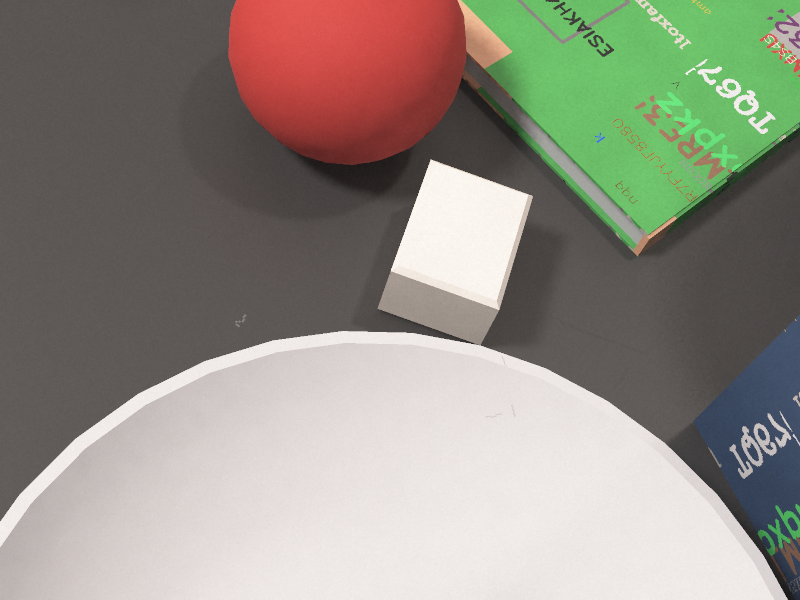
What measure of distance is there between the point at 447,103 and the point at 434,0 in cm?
2.7

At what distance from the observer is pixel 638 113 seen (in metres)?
0.355

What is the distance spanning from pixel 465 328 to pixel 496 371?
0.034m

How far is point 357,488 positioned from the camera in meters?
0.286

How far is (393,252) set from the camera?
1.083 ft

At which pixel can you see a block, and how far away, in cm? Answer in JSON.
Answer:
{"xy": [456, 253], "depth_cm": 30.6}

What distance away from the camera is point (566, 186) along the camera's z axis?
351 mm

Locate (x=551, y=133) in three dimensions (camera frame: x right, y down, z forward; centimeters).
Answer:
(4.3, -4.7, 34.6)

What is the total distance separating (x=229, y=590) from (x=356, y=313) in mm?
80

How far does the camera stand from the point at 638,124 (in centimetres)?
35.3

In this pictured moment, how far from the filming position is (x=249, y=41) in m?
0.303

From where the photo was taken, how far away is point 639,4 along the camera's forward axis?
0.376 metres

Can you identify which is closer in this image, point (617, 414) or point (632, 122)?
point (617, 414)

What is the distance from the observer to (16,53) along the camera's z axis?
33.9cm

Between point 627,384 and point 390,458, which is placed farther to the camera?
point 627,384

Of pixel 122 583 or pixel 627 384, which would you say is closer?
pixel 122 583

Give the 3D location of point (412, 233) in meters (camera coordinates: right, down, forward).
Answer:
(0.003, -0.017, 0.307)
